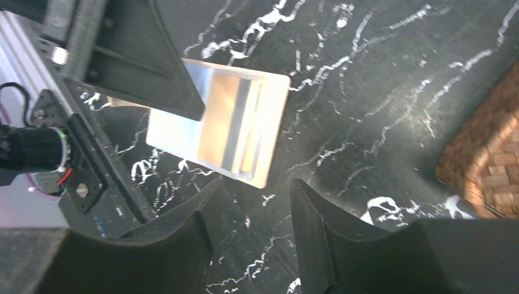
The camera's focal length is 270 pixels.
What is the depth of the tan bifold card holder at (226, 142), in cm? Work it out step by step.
Real size ≈ 9.9 cm
Edge pixels: (204, 165), (228, 66)
Size in pixels = √((228 − 204)² + (165 − 66)²) = 102 px
Depth = focal length × real size ÷ size in pixels = 270 × 9.9 ÷ 102 = 26.2 cm
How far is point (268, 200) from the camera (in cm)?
25.0
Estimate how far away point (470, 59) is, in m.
0.178
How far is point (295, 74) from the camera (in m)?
0.232
